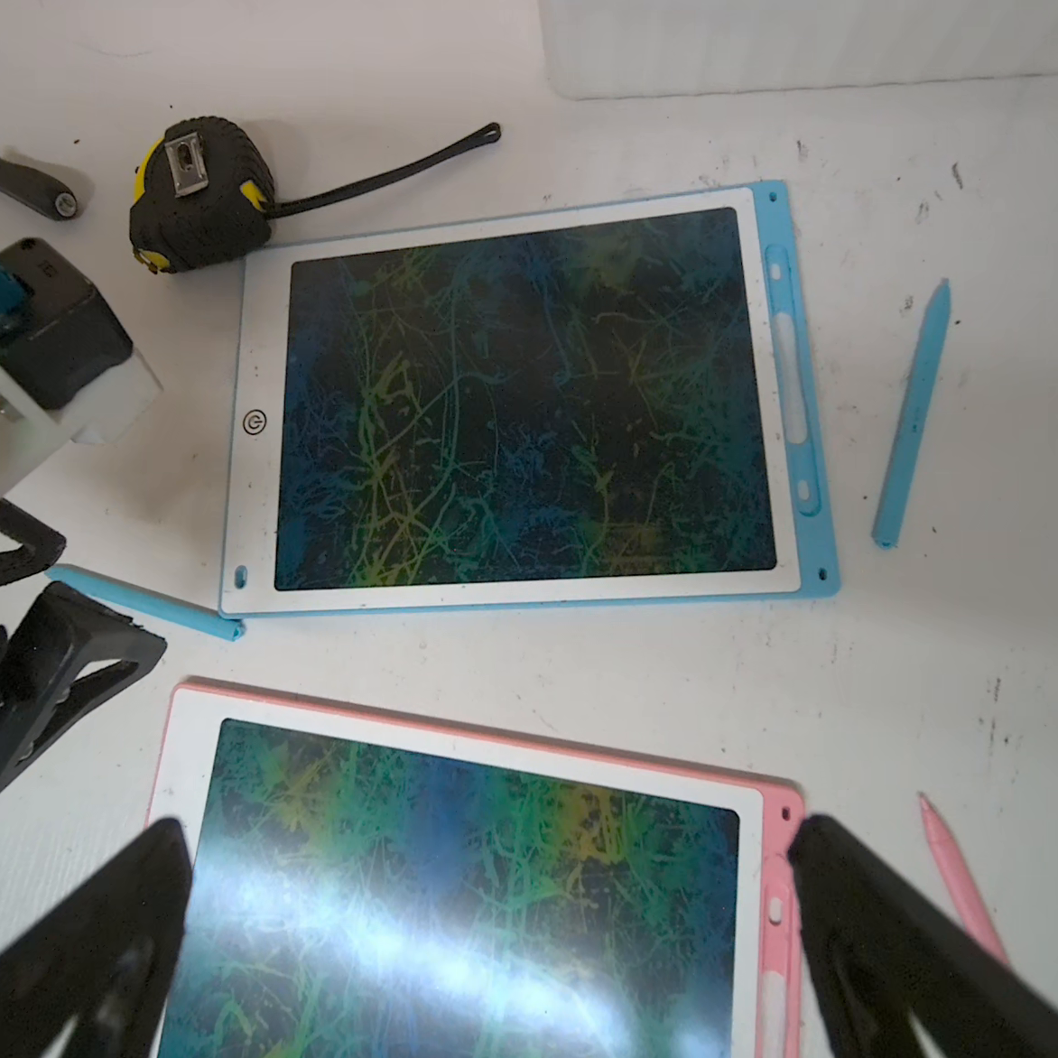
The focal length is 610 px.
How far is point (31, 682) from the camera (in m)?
0.18
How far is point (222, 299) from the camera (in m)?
0.34
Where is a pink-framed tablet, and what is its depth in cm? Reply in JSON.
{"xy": [461, 889], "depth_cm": 25.2}
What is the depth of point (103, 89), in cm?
38.3
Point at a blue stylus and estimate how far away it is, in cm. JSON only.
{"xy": [931, 344], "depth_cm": 26.9}
